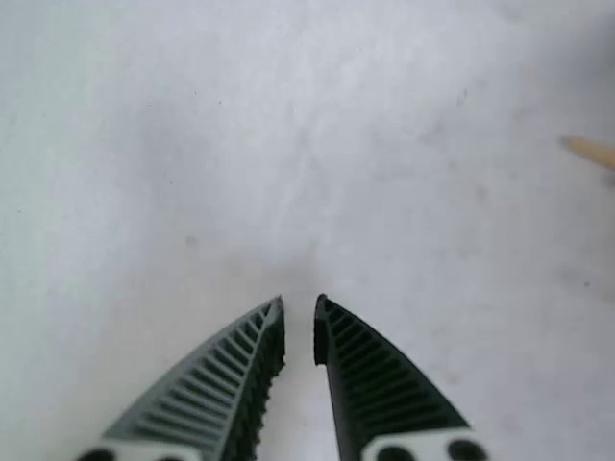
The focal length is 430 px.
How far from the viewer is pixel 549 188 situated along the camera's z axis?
14.8cm

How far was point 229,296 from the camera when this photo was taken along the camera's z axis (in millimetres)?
167

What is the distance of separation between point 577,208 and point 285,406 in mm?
119

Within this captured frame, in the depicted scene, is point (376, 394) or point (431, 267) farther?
point (431, 267)

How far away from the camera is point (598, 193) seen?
14.4 centimetres

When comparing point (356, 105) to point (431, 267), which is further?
point (356, 105)

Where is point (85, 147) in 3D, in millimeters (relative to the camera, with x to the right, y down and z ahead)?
(-102, -38, 200)

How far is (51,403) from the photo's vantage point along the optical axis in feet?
0.57

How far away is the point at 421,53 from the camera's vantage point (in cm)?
17.1

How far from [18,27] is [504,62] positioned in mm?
240

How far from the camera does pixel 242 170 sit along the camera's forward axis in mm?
178

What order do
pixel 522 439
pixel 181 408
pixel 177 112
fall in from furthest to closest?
pixel 177 112, pixel 522 439, pixel 181 408

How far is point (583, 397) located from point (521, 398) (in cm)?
1.8

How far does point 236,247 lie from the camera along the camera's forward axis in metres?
0.17

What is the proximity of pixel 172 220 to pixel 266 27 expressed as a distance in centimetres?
9.4

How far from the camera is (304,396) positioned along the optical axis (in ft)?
0.50

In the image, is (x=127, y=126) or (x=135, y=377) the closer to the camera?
(x=135, y=377)

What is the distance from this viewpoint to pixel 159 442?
0.08 metres

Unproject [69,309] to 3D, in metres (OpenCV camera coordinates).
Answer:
(-0.099, 0.034, 0.182)

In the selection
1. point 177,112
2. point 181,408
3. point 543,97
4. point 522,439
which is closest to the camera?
point 181,408

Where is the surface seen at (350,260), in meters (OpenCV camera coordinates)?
(0.016, 0.011, 0.159)

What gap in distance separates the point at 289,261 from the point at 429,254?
0.05 meters
